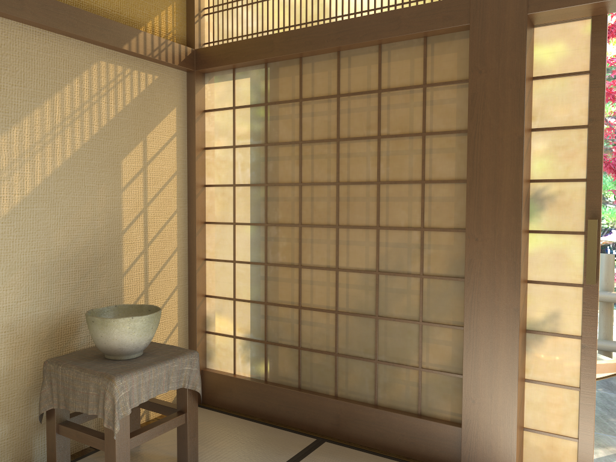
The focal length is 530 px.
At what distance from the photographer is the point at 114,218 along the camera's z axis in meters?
3.08

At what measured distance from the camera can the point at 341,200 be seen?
307 centimetres

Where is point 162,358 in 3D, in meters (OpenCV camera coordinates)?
(-0.71, 0.63, 2.61)

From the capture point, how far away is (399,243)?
2.90 meters

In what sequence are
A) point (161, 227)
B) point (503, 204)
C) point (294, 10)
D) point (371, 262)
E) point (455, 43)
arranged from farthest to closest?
point (161, 227) > point (294, 10) > point (371, 262) > point (455, 43) > point (503, 204)

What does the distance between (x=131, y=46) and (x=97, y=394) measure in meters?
1.91

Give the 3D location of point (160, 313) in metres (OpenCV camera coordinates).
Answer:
(-0.74, 0.41, 2.67)

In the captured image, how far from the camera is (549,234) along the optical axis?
8.54ft

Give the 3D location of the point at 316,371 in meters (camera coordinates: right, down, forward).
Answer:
(0.05, 0.84, 3.21)

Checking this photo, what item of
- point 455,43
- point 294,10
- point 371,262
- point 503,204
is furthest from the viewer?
point 294,10

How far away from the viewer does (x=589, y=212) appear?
2.50 metres

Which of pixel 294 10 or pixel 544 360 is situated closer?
pixel 544 360

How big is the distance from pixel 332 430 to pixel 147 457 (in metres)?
1.04

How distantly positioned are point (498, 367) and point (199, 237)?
2.03 m

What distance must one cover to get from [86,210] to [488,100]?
2.16 meters

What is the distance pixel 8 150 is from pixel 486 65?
2313 mm

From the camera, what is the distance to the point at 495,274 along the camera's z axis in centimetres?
255

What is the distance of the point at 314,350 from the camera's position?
3.20 metres

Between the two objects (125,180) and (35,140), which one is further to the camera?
(125,180)

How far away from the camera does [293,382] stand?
330 centimetres

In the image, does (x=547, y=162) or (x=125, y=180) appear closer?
(x=547, y=162)

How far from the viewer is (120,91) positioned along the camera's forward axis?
3.09 metres

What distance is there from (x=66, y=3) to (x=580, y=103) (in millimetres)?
2623
